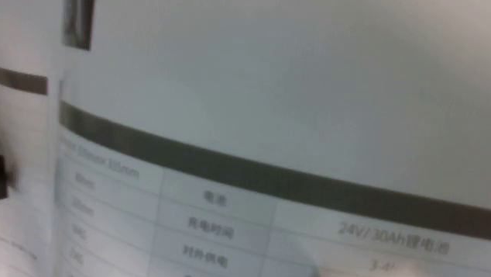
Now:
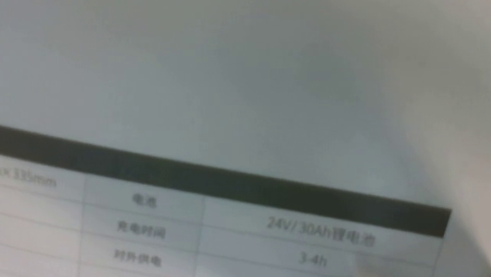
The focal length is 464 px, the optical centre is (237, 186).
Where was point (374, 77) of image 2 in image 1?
out of view
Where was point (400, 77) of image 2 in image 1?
out of view
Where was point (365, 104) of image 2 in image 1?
out of view
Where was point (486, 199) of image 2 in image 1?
out of view
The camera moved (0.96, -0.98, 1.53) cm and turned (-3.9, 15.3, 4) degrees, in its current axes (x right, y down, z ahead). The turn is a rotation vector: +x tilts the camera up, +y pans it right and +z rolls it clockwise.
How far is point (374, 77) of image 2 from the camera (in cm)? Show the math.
Same point in image 1: out of view, so can't triangulate
Depth ≈ 10.4 cm
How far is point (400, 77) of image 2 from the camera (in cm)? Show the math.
Same point in image 1: out of view, so can't triangulate
Depth ≈ 10.3 cm
